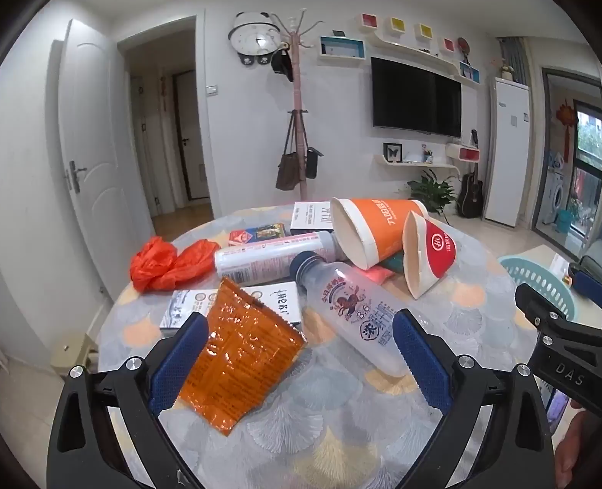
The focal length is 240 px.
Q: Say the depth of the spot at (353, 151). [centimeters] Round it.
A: Roughly 182 centimeters from the viewpoint.
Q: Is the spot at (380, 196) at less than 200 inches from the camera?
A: yes
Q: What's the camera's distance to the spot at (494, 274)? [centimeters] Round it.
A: Maybe 27 centimeters.
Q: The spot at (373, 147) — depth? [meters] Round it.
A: Around 1.83 meters.
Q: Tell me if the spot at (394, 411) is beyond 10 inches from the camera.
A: no
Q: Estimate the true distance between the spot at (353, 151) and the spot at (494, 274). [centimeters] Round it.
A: Close to 175 centimeters.
